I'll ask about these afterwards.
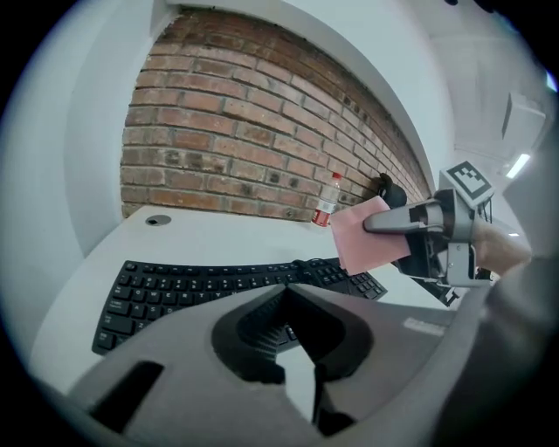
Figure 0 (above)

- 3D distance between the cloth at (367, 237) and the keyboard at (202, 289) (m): 0.23
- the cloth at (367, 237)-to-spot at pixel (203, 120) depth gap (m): 0.11
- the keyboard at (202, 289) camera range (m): 0.13
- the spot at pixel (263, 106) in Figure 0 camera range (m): 0.33
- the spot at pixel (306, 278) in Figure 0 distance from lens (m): 0.20
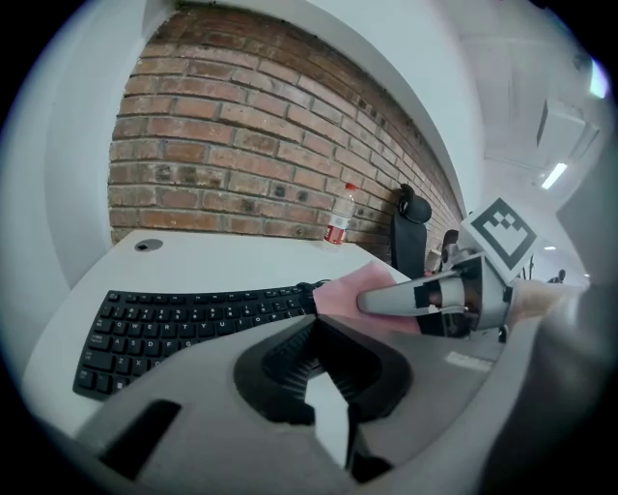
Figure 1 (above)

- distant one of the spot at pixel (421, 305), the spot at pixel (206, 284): spot at pixel (206, 284)
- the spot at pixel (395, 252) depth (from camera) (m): 0.55
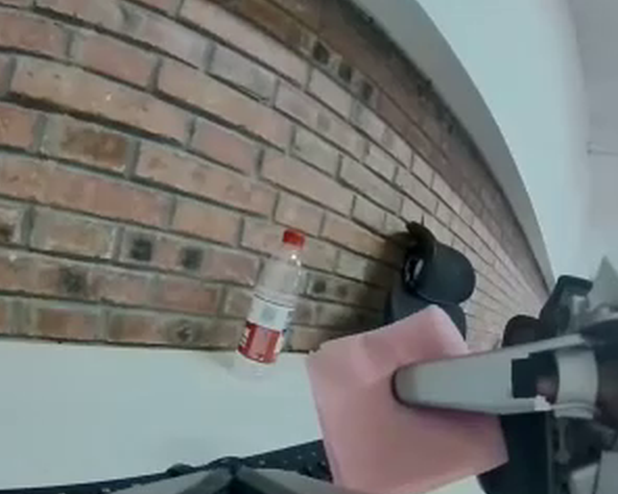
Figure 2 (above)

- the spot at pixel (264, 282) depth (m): 0.44
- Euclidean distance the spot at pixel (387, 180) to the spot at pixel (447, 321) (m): 0.60
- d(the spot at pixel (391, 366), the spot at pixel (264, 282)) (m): 0.28
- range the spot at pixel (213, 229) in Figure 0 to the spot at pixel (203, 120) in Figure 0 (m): 0.31
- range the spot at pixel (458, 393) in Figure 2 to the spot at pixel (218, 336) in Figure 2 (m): 0.43
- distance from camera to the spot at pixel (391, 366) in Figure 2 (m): 0.19
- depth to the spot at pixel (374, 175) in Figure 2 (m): 0.72
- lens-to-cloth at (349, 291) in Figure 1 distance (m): 0.17
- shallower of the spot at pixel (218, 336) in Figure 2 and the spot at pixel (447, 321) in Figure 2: spot at pixel (447, 321) in Figure 2
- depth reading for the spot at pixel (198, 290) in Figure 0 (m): 0.13
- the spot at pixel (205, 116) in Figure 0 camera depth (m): 0.28
